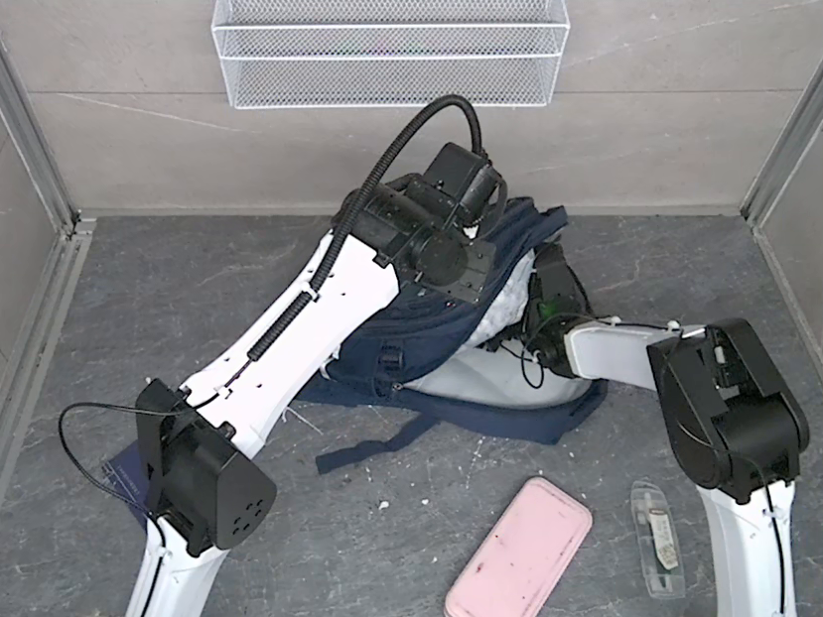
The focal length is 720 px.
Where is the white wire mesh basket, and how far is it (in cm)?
(272, 54), 95.6 cm
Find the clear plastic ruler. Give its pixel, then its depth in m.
(657, 533), 0.871 m
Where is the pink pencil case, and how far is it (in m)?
(505, 584), 0.822 m
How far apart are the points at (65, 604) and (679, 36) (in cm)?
108.1
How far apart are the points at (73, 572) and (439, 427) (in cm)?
48.1
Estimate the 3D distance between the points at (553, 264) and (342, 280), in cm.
37.5
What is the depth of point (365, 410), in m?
0.989
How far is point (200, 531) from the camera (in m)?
0.544
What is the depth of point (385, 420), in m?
0.981
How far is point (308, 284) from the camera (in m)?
0.544
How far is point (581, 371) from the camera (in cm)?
78.8
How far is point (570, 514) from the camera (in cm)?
87.5
